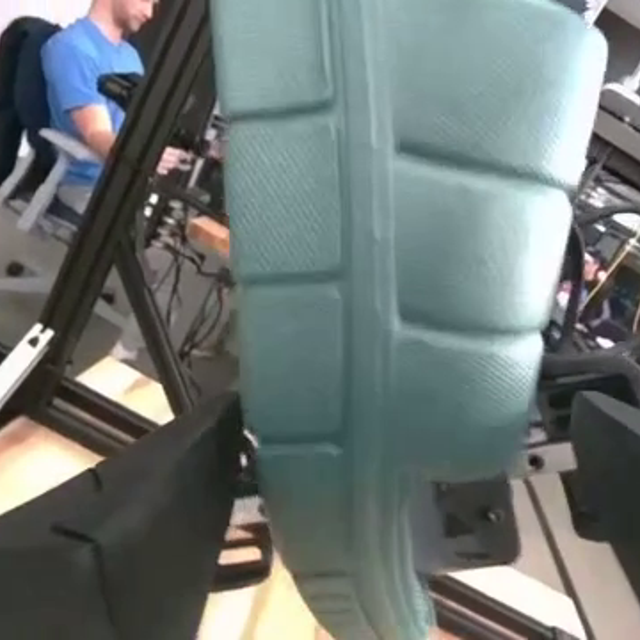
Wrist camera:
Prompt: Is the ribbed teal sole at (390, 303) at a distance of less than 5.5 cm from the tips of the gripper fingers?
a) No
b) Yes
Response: b)

